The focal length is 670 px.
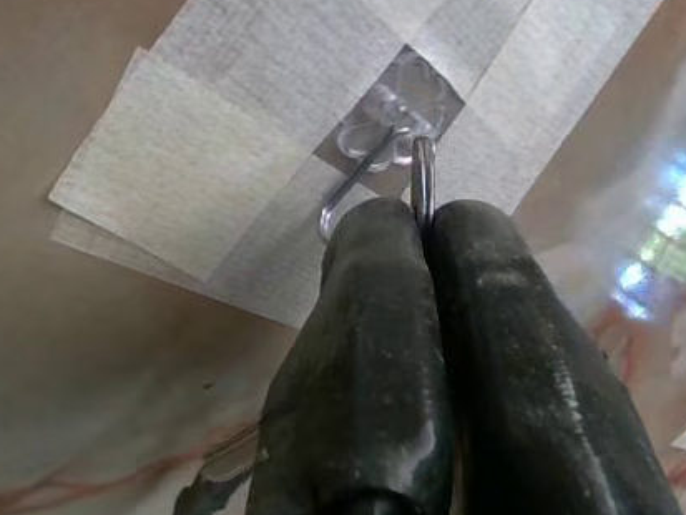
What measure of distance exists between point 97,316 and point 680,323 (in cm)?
19.6

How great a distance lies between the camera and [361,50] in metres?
0.110

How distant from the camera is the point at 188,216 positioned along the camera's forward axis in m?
0.112

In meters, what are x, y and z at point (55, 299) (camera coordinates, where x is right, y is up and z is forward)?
(-0.046, -0.007, 0.109)

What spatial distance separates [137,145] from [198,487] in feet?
0.283

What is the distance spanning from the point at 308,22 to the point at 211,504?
111mm

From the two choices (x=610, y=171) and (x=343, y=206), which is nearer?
(x=343, y=206)

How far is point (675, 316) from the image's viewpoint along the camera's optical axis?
22.7 cm

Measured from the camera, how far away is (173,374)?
0.430 feet

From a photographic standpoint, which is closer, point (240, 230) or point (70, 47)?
point (70, 47)

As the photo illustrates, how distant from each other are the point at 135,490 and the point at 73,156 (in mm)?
80

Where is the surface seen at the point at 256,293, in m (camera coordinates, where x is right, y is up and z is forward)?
(-0.016, -0.007, 0.128)

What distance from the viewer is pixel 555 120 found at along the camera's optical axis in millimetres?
141

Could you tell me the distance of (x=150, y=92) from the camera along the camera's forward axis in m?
0.098

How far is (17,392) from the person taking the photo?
11.7 cm

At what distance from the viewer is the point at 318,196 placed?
12.3 centimetres

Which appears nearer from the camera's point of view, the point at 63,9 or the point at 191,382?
the point at 63,9
